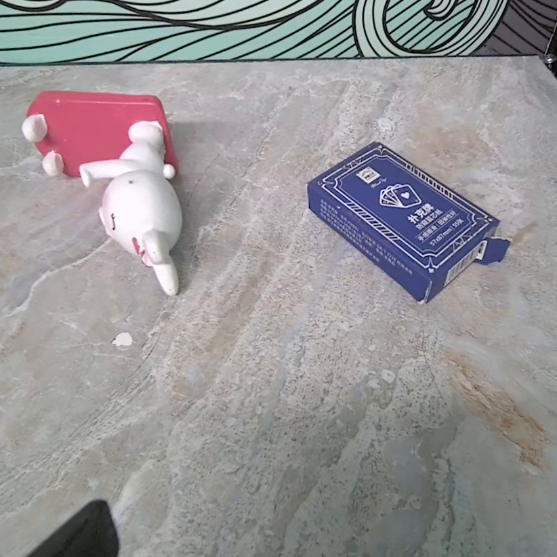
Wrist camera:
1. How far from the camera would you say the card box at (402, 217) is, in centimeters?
Depth: 25.3 cm.
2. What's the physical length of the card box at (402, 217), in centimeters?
Around 9.5 cm, longest side.
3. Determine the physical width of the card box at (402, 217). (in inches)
My estimate is 2.5 in.
